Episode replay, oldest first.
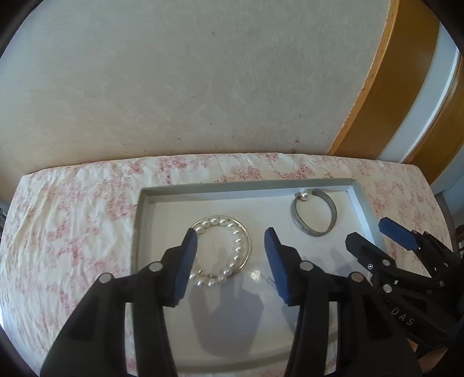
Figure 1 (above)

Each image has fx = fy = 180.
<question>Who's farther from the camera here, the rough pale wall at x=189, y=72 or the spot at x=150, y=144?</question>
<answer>the spot at x=150, y=144</answer>
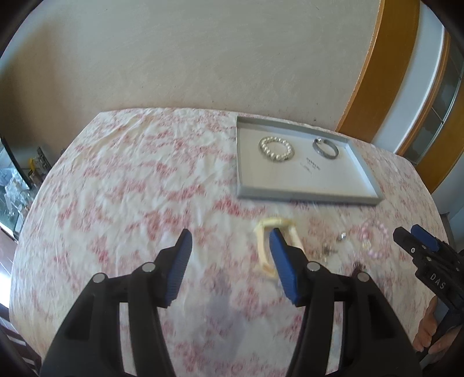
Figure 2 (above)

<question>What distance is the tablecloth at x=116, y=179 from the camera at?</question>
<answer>0.244 m</answer>
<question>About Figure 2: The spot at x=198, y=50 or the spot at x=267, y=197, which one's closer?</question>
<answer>the spot at x=267, y=197</answer>
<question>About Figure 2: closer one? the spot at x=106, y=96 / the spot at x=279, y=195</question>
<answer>the spot at x=279, y=195</answer>
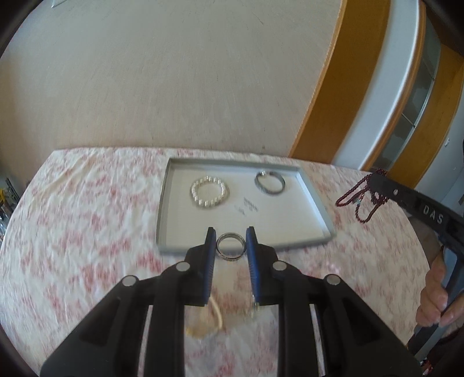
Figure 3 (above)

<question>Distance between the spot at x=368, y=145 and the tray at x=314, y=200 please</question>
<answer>0.408 m</answer>
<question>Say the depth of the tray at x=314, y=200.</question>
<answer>0.347 m</answer>
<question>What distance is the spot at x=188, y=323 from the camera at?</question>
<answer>0.168 m</answer>
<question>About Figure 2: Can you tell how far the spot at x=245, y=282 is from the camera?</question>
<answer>0.181 m</answer>
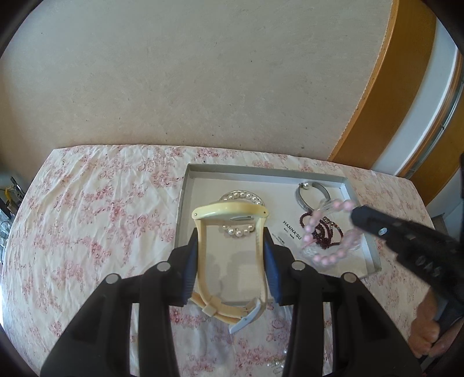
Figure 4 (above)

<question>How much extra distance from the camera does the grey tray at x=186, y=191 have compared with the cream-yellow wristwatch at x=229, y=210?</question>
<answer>0.146 m</answer>
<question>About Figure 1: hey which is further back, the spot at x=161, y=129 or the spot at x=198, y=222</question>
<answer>the spot at x=161, y=129</answer>
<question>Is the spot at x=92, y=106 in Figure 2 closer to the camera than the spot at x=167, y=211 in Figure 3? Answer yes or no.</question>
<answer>no</answer>
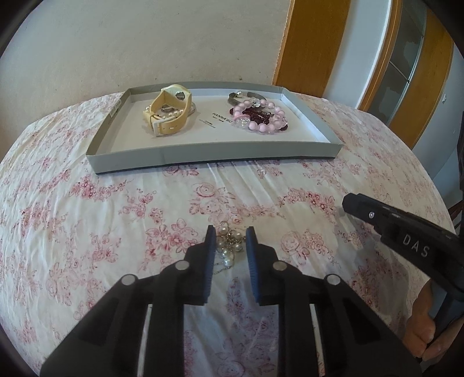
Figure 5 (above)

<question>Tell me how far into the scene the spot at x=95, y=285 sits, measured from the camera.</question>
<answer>0.087 m</answer>
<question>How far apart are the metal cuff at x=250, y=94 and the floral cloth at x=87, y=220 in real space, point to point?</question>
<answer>0.320 m</answer>
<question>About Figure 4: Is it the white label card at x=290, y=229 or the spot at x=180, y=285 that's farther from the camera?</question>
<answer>the white label card at x=290, y=229</answer>
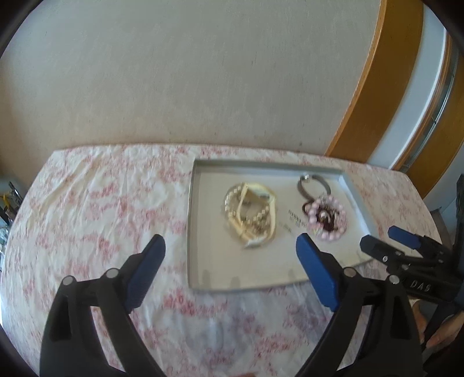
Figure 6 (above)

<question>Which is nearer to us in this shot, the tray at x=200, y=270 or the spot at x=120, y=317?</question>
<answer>the spot at x=120, y=317</answer>
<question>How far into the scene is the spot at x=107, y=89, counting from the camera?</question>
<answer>0.233 m</answer>
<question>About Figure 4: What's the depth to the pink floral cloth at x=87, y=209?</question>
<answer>0.212 m</answer>
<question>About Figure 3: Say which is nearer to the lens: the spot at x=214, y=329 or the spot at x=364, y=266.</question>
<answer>the spot at x=214, y=329</answer>
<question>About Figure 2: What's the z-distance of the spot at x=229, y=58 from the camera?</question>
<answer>0.321 m</answer>
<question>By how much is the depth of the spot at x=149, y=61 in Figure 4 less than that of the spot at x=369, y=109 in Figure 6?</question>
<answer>0.082 m</answer>
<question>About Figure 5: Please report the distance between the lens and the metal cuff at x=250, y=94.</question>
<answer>0.301 m</answer>
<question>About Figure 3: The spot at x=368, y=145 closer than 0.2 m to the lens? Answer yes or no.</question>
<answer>no</answer>
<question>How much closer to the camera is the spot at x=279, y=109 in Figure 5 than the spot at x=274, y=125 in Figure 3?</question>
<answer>0.168 m</answer>
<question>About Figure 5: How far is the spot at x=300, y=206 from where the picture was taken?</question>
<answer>0.157 m</answer>
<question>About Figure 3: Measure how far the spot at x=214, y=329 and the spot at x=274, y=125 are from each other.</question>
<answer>0.438 m</answer>
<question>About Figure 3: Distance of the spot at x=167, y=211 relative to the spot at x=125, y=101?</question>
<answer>0.270 m</answer>
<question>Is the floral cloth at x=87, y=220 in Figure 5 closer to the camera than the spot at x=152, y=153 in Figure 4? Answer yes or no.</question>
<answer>yes</answer>
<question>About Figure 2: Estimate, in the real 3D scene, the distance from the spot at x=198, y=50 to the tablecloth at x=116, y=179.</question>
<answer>0.320 m</answer>
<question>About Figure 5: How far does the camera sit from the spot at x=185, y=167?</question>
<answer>0.169 m</answer>
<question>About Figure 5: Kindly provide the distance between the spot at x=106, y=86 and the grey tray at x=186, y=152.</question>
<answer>0.342 m</answer>
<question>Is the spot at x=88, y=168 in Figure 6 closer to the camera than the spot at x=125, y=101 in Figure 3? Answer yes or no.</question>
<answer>yes</answer>
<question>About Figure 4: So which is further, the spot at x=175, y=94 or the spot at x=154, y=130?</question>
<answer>the spot at x=154, y=130</answer>
